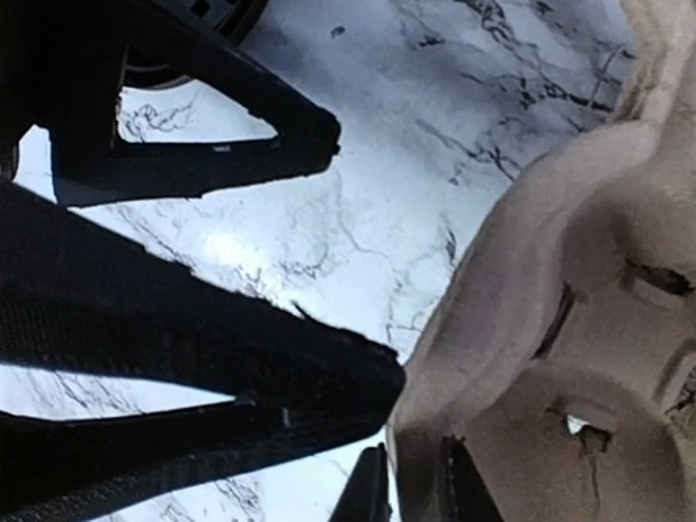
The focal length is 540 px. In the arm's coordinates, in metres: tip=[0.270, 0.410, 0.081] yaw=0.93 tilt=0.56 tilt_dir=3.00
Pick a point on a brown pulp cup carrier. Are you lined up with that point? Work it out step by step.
Brown pulp cup carrier: pixel (656, 347)
Where the gripper would land: (413, 469)
Error right in the image ≈ 0.052 m
Error up in the image ≈ 0.012 m
Image right, in the arm's axes = (cos(yaw), sin(yaw)) = (cos(0.93), sin(0.93)) = (0.598, 0.802)
Image up, in the arm's axes = (-sin(yaw), cos(yaw)) = (-0.802, 0.598)
Move = error right × image right + error up × image up = 0.052 × (0.598, 0.802) + 0.012 × (-0.802, 0.598) = (0.021, 0.049) m
New position = tip + move = (0.270, 0.410) + (0.021, 0.049) = (0.291, 0.459) m
Length of the move = √(0.021² + 0.049²) = 0.053 m
Lined up (within 0.02 m)? 0.053 ≥ 0.02, so no
